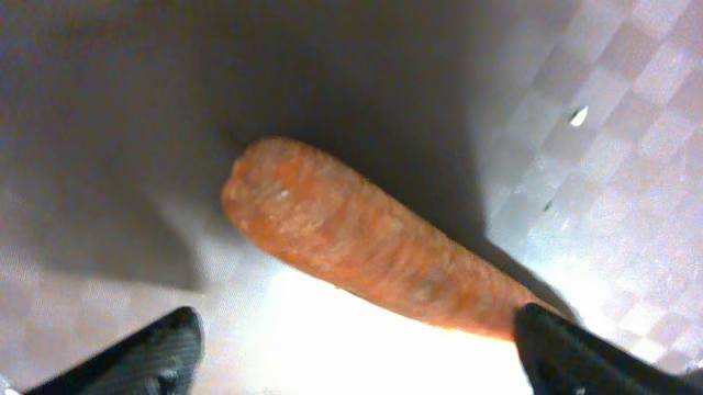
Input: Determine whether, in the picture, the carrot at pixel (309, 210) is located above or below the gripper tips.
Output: The carrot at pixel (309, 210) appears above the gripper tips in the picture.
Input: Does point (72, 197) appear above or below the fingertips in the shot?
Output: In the shot, point (72, 197) is above the fingertips.
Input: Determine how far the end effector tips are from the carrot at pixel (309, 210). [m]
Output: From the fingertips, the distance to the carrot at pixel (309, 210) comes to 0.036 m.
